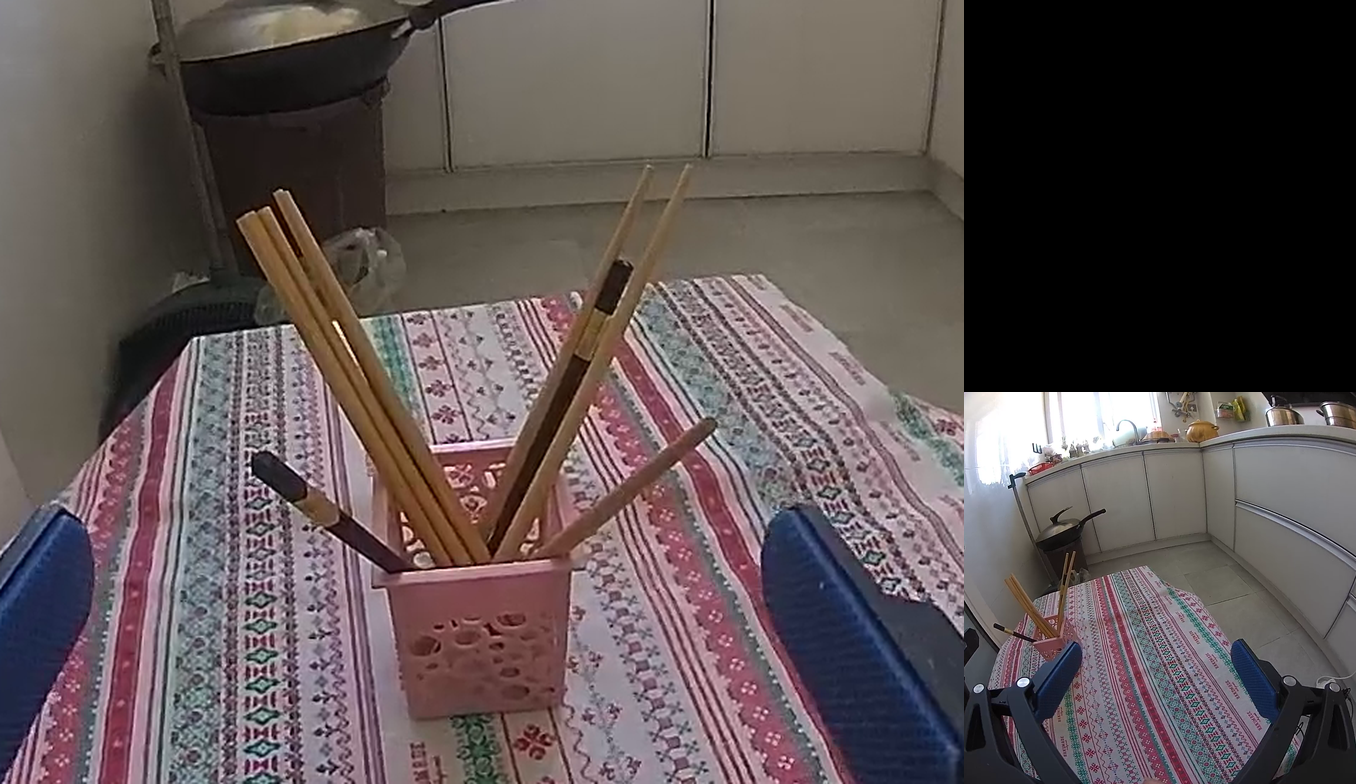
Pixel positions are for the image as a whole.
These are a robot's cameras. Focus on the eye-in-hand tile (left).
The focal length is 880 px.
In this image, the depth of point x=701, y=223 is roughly 1318 millimetres.
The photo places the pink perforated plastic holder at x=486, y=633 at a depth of 336 millimetres.
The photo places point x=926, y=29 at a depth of 1178 millimetres.
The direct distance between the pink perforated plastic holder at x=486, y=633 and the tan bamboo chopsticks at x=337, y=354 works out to 123 millimetres.
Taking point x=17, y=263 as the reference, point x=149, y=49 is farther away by 326 millimetres.
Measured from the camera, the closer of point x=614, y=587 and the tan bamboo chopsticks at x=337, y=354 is the tan bamboo chopsticks at x=337, y=354.
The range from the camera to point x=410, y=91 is 1231 millimetres.
